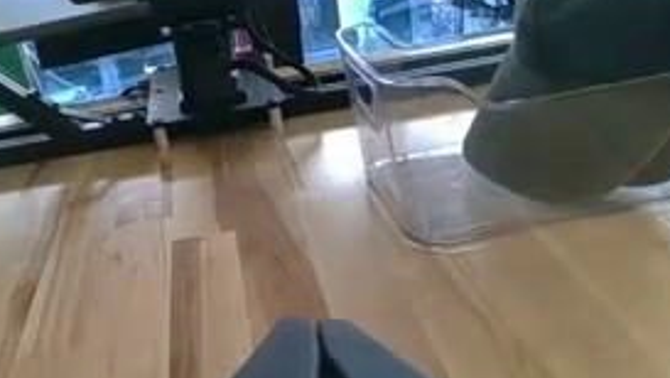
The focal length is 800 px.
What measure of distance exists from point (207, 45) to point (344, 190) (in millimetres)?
237

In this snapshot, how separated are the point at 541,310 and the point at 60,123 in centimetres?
49.2

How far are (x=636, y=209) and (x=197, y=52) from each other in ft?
1.337

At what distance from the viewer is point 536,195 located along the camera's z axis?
1.678 feet

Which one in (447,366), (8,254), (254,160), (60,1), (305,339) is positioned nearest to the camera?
(305,339)

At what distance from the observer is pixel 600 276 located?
442 millimetres

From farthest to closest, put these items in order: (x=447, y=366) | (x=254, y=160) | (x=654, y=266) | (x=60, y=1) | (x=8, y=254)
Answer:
(x=60, y=1) → (x=254, y=160) → (x=8, y=254) → (x=654, y=266) → (x=447, y=366)

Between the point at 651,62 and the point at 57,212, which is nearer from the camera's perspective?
the point at 651,62

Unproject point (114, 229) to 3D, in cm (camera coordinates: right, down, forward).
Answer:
(-15.9, 2.9, 55.7)

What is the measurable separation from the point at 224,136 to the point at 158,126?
0.212ft

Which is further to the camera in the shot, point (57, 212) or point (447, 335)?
point (57, 212)

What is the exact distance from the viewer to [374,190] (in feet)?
1.864

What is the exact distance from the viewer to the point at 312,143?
26.36 inches

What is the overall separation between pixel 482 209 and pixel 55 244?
0.291 metres

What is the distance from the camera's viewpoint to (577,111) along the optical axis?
481 mm

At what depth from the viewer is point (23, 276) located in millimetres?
505

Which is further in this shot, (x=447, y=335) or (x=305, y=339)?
(x=447, y=335)

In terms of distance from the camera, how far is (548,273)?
1.475ft

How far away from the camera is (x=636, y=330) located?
396 millimetres

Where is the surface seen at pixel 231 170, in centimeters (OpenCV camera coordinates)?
(-8.4, -1.4, 63.8)

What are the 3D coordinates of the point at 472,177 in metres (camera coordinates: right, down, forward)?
(0.083, -0.006, 0.502)

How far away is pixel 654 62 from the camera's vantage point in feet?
1.593

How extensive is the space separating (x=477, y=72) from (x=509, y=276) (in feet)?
1.126
